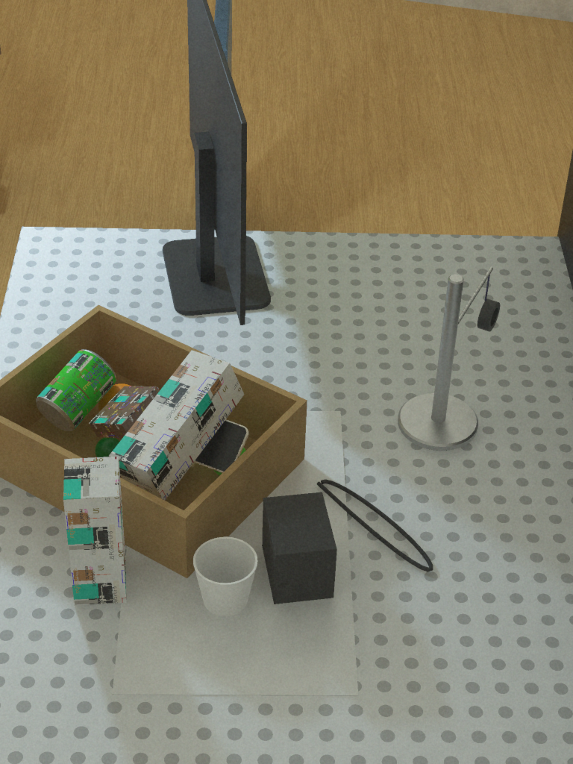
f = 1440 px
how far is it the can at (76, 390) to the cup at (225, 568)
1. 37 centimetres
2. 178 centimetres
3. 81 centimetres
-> 1
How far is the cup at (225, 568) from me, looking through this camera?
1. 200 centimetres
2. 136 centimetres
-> 1
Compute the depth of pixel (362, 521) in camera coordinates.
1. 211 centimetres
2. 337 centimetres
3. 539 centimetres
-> 1
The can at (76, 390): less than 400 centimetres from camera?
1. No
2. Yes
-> 2
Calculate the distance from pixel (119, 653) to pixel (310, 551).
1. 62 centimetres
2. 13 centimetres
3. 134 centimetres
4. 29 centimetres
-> 4
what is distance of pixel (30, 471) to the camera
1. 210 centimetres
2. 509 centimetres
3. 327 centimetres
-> 1
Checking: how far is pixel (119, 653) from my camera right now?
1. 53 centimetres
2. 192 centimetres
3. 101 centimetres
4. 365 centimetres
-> 2
